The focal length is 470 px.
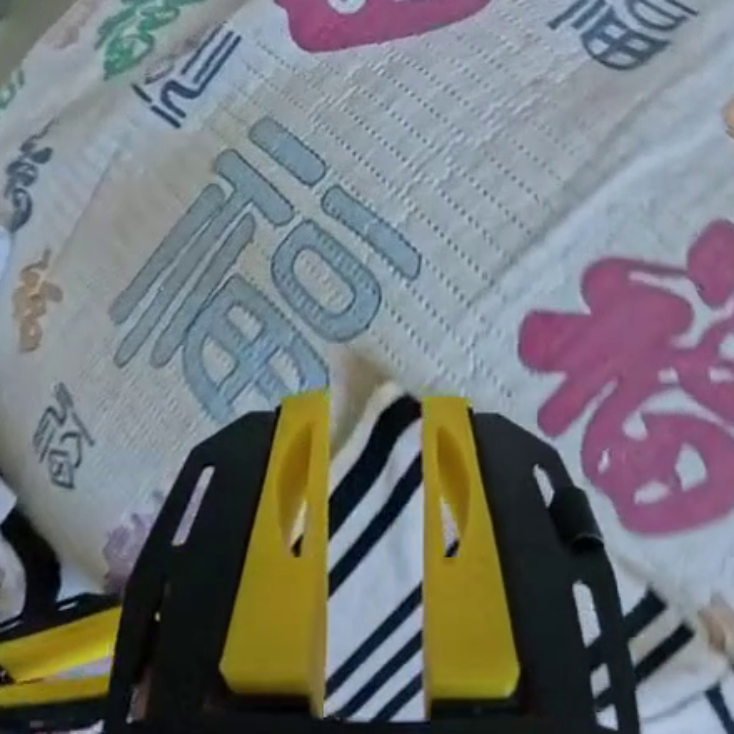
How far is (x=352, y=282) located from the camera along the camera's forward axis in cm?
23.5

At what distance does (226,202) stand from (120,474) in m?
0.182

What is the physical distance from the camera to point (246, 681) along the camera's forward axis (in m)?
0.056

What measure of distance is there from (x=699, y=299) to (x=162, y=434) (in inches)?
11.80

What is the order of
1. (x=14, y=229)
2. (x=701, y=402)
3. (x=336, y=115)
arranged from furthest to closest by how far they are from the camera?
(x=14, y=229) > (x=336, y=115) > (x=701, y=402)

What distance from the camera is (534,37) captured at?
0.688 feet

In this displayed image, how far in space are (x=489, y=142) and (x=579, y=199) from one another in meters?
0.052

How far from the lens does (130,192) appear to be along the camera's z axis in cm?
28.1

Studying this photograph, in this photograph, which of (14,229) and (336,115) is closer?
(336,115)

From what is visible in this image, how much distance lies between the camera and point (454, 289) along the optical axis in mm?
220

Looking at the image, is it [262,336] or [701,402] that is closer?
[701,402]

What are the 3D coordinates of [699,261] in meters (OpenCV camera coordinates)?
(0.155, -0.053, 0.185)

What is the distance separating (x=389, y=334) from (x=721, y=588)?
213 millimetres

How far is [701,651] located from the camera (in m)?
0.176

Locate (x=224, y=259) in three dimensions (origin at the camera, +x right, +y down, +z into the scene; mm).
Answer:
(-81, -62, 257)

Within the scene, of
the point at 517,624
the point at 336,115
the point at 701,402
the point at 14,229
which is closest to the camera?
the point at 517,624

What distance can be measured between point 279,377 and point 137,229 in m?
0.142

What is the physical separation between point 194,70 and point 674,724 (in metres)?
0.495

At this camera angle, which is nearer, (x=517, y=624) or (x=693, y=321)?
(x=517, y=624)

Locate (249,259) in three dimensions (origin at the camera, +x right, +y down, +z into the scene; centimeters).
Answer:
(-6.5, -6.0, 25.3)

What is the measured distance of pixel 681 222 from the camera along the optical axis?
0.188 meters

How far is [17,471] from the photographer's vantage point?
1.013 ft

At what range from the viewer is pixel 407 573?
22.4 centimetres
